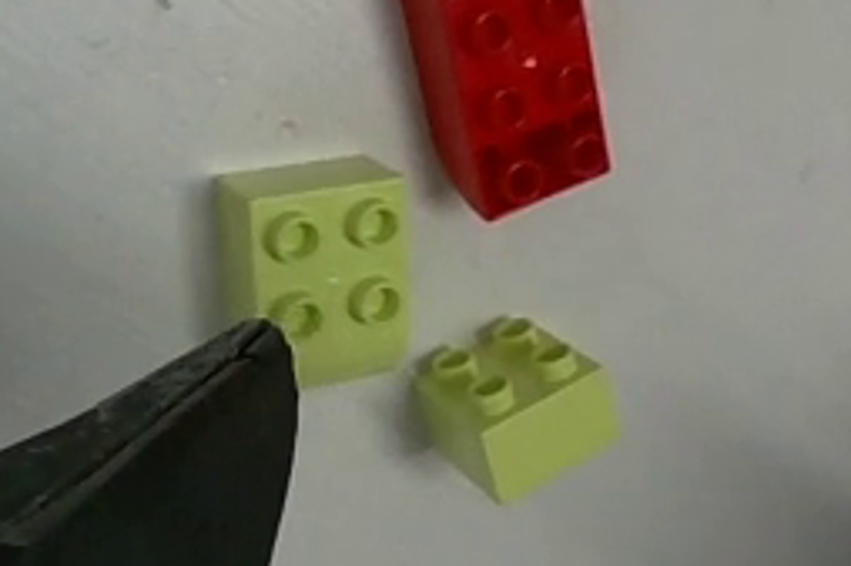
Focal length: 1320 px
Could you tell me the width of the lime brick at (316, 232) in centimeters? 3.5 cm
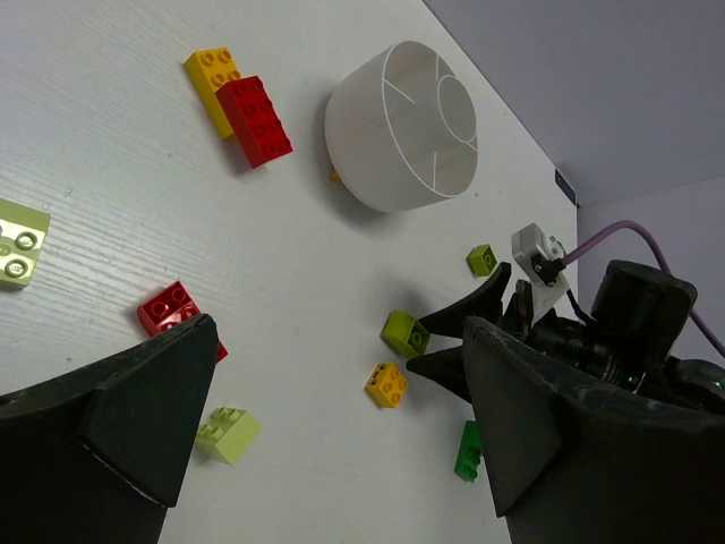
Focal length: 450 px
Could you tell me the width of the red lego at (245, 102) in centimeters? 3.4 cm
